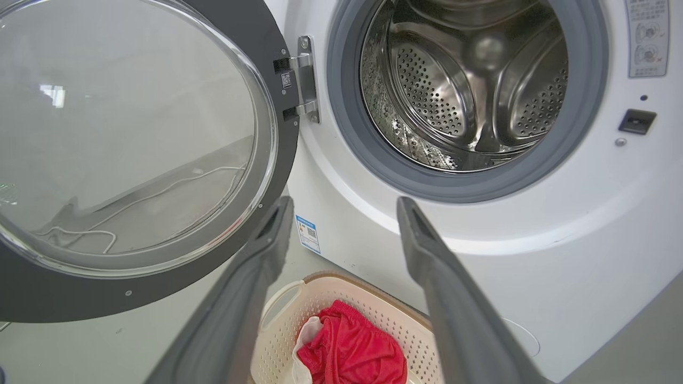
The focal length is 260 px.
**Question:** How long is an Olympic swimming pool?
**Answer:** 50 metres

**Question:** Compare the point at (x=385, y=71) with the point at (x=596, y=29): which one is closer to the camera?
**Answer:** The point at (x=596, y=29)

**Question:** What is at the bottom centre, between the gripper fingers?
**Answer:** a basket with red cloth in it

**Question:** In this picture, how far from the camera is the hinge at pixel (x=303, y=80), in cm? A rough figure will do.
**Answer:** ~44cm

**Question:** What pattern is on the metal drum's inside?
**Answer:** many small round holes

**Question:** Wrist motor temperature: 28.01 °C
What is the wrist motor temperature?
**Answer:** 28.01 °C

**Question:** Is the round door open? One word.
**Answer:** Yes

